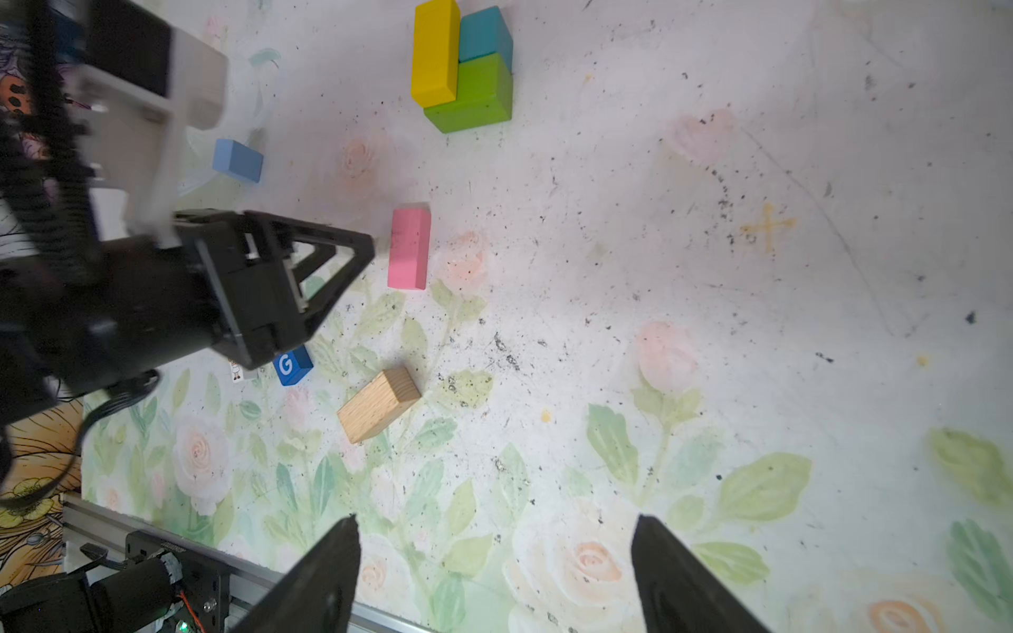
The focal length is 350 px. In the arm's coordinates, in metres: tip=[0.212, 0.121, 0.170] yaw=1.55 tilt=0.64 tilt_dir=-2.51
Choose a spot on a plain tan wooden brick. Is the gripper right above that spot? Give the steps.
Plain tan wooden brick: pixel (388, 396)
Going straight down, the gripper lands at: (590, 418)
Error right in the picture ≈ -0.147 m
Error up in the picture ≈ 0.010 m
Picture right, in the arm's axes = (cos(yaw), sin(yaw)) = (cos(1.55), sin(1.55)) = (0.021, 1.000)
Picture up, in the arm's axes = (-sin(yaw), cos(yaw)) = (-1.000, 0.021)
Move = error right × picture right + error up × picture up = -0.147 × (0.021, 1.000) + 0.010 × (-1.000, 0.021) = (-0.013, -0.147) m
Goal = tip + move = (0.212, 0.121) + (-0.013, -0.147) = (0.199, -0.026) m
Distance to move = √((-0.013)² + (-0.147)²) = 0.148 m
Lined up (within 0.02 m)? 0.148 ≥ 0.02, so no
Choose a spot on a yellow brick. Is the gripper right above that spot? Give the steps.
Yellow brick: pixel (430, 42)
Going straight down, the gripper lands at: (590, 418)
Error right in the picture ≈ -0.098 m
Error up in the picture ≈ 0.242 m
Picture right, in the arm's axes = (cos(yaw), sin(yaw)) = (cos(1.55), sin(1.55)) = (0.021, 1.000)
Picture up, in the arm's axes = (-sin(yaw), cos(yaw)) = (-1.000, 0.021)
Move = error right × picture right + error up × picture up = -0.098 × (0.021, 1.000) + 0.242 × (-1.000, 0.021) = (-0.244, -0.093) m
Goal = tip + move = (0.212, 0.121) + (-0.244, -0.093) = (-0.032, 0.028) m
Distance to move = √((-0.244)² + (-0.093)²) = 0.261 m
Lined up (within 0.02 m)? 0.261 ≥ 0.02, so no
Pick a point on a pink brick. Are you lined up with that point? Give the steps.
Pink brick: pixel (413, 220)
Going straight down, the gripper lands at: (590, 418)
Error right in the picture ≈ -0.136 m
Error up in the picture ≈ 0.140 m
Picture right, in the arm's axes = (cos(yaw), sin(yaw)) = (cos(1.55), sin(1.55)) = (0.021, 1.000)
Picture up, in the arm's axes = (-sin(yaw), cos(yaw)) = (-1.000, 0.021)
Move = error right × picture right + error up × picture up = -0.136 × (0.021, 1.000) + 0.140 × (-1.000, 0.021) = (-0.143, -0.133) m
Goal = tip + move = (0.212, 0.121) + (-0.143, -0.133) = (0.069, -0.012) m
Distance to move = √((-0.143)² + (-0.133)²) = 0.195 m
Lined up (within 0.02 m)? 0.195 ≥ 0.02, so no
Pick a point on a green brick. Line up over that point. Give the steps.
Green brick: pixel (483, 104)
Going straight down, the gripper lands at: (590, 418)
Error right in the picture ≈ -0.068 m
Error up in the picture ≈ 0.207 m
Picture right, in the arm's axes = (cos(yaw), sin(yaw)) = (cos(1.55), sin(1.55)) = (0.021, 1.000)
Picture up, in the arm's axes = (-sin(yaw), cos(yaw)) = (-1.000, 0.021)
Move = error right × picture right + error up × picture up = -0.068 × (0.021, 1.000) + 0.207 × (-1.000, 0.021) = (-0.208, -0.064) m
Goal = tip + move = (0.212, 0.121) + (-0.208, -0.064) = (0.004, 0.057) m
Distance to move = √((-0.208)² + (-0.064)²) = 0.218 m
Already lined up (within 0.02 m)? 0.218 ≥ 0.02, so no
